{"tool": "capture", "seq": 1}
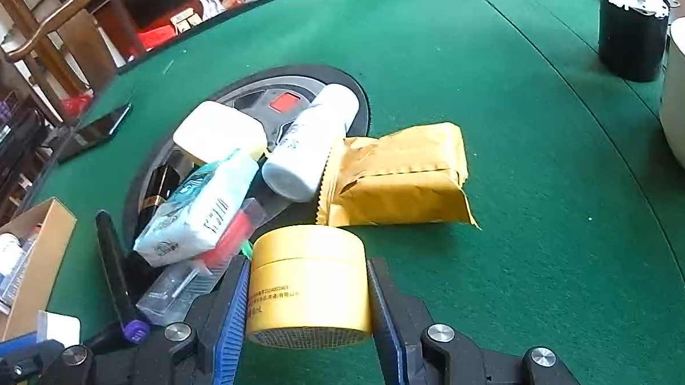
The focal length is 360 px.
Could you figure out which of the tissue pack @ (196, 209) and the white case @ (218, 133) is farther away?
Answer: white case
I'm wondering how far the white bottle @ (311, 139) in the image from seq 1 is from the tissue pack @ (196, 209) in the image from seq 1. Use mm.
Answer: 74
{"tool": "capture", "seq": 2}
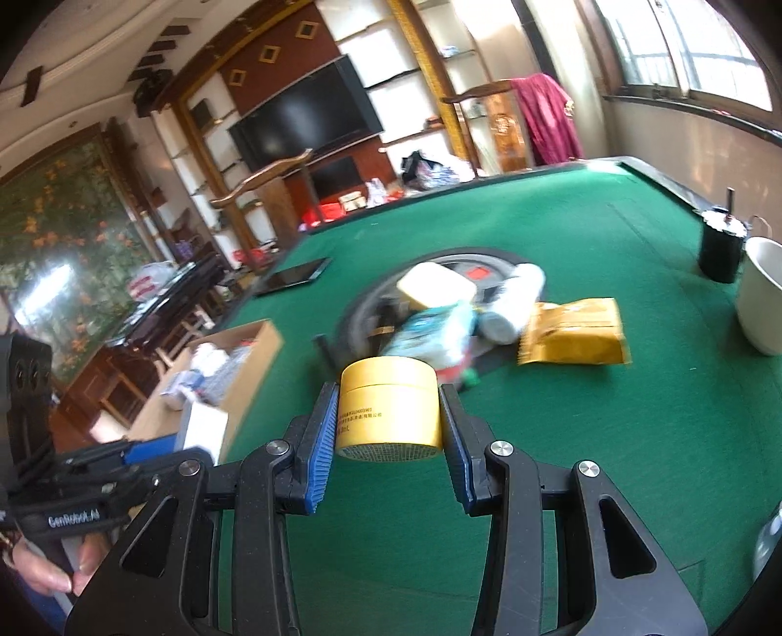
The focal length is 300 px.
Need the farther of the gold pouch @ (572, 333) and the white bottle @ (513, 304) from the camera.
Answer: white bottle
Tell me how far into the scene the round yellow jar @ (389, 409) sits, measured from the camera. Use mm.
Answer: 96
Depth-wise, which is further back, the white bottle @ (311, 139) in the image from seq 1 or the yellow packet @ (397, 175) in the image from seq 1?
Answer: white bottle
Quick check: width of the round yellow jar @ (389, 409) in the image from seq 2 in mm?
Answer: 36
